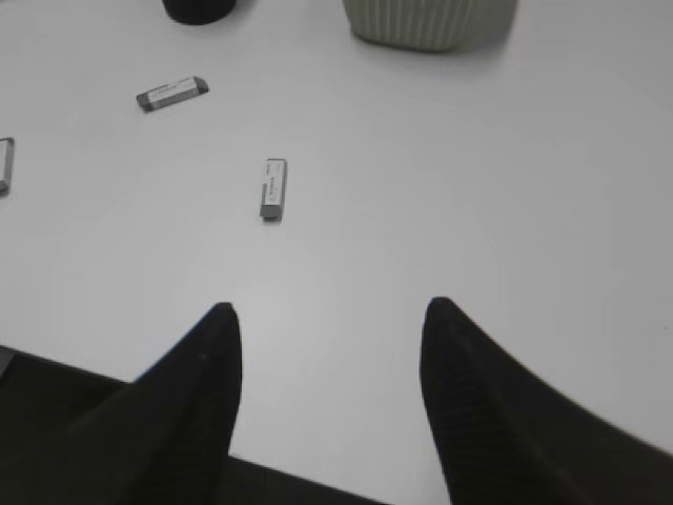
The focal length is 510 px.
Operator: For a straight-on approach to the pen holder located at [422, 25], what lateral and vertical repositioning does the gripper need first? Round it.
Robot: 0.09 m to the right / 0.05 m up
Operator: How far away from the fingertips is the eraser located at [187, 88]? Round it.
Robot: 0.41 m
Operator: How far must the jaws travel forward to reach the level of the pen holder located at [422, 25]? Round it.
Robot: 0.40 m
